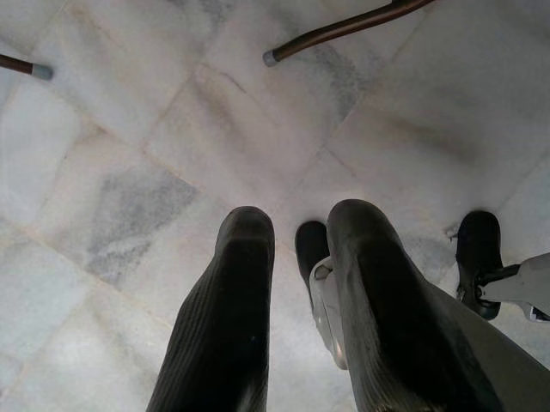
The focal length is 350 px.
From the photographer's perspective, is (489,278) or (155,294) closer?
(489,278)

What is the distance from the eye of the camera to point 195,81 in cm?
66.7

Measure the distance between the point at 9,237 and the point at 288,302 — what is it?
0.567m

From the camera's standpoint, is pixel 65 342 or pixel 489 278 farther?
pixel 65 342

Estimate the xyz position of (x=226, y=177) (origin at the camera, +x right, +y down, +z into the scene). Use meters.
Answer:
(-0.098, -0.053, 0.667)

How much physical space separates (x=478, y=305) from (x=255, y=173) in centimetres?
45.7

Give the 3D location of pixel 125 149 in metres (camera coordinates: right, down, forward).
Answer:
(-0.296, -0.108, 0.675)

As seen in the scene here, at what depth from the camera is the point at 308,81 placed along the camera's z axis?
2.160 feet

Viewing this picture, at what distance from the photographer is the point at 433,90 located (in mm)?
652

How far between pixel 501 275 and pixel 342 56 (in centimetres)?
46.4

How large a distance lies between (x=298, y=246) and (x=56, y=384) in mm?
564

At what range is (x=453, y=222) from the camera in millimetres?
654

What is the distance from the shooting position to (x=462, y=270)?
63.2 cm

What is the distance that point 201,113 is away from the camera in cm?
66.8

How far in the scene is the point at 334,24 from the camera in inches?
23.04

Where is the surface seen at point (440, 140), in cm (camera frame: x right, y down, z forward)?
(30.5, -12.2, 65.4)

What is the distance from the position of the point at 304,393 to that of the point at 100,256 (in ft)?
1.571

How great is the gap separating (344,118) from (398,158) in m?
0.126

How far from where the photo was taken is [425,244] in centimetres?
65.7

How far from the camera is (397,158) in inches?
25.80
